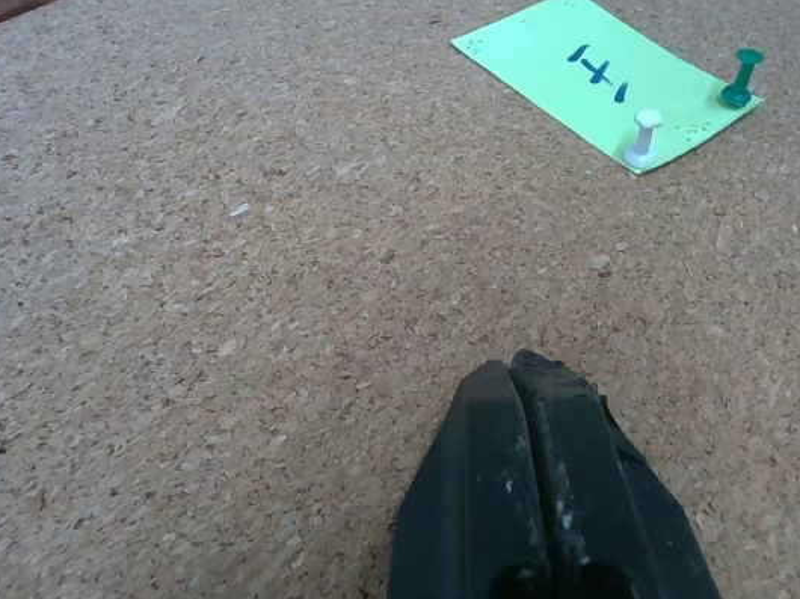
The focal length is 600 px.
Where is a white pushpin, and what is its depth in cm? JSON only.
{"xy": [640, 157], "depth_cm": 14.3}
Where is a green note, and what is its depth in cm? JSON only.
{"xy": [571, 56], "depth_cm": 16.9}
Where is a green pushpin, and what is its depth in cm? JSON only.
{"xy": [734, 94], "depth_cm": 15.6}
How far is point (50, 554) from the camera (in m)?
0.085
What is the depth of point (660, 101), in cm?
15.9
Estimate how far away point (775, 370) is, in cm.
11.0
